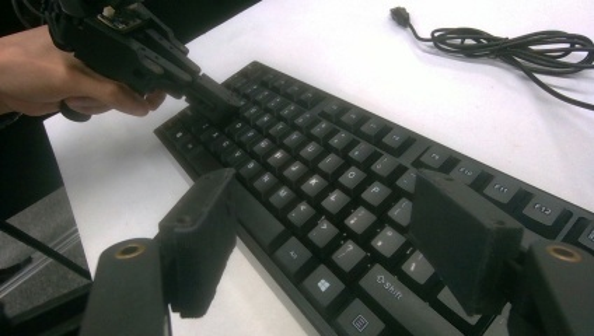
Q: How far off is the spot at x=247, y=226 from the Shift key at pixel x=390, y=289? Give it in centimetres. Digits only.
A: 9.0
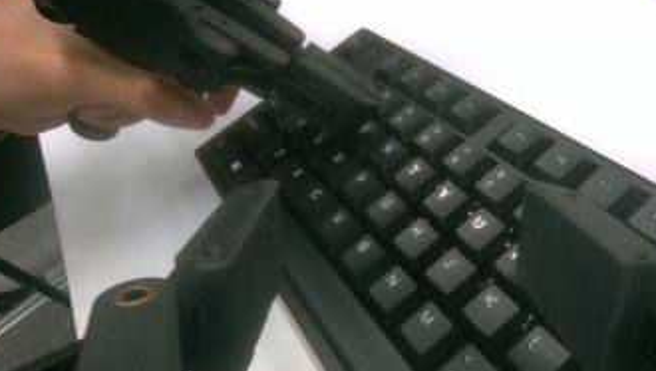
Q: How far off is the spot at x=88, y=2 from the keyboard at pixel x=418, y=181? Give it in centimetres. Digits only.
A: 13.6
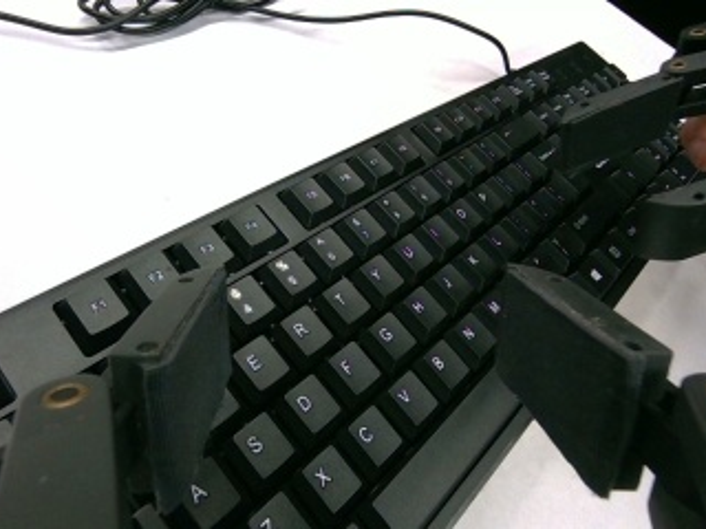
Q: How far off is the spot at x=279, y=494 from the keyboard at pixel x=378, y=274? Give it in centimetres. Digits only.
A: 8.1
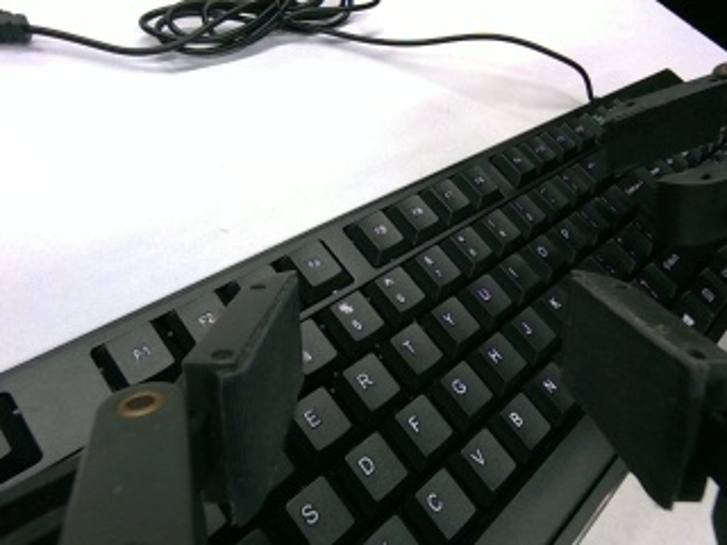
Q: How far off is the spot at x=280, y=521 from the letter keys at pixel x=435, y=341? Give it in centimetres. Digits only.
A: 7.1
